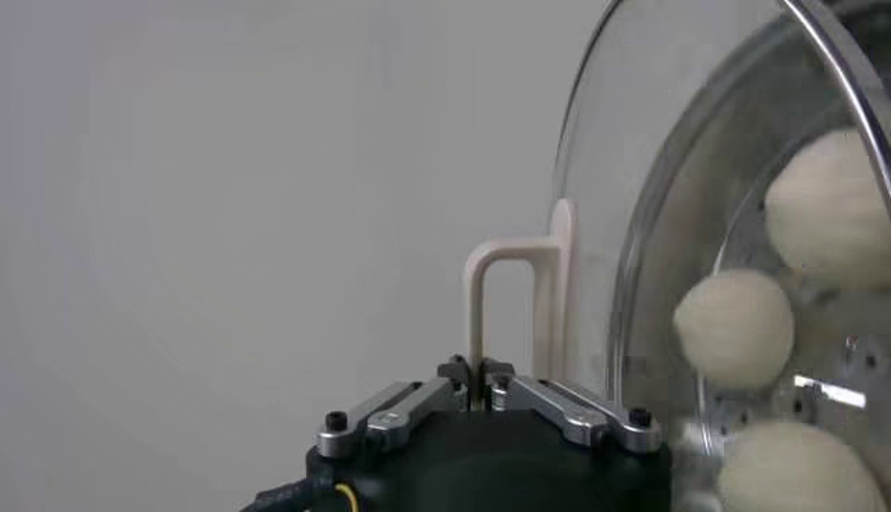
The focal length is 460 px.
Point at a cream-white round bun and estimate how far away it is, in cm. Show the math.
Location: (734, 320)
Edges: (733, 270), (733, 388)
Size in the image = 388 - 270 = 118 px
Physical size ≈ 7.3 cm
Distance = focal length * physical size / size in the image = 460 * 7.3 / 118 = 28.5 cm
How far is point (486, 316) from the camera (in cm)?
54.1
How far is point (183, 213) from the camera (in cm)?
54.7
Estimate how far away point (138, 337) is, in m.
0.560
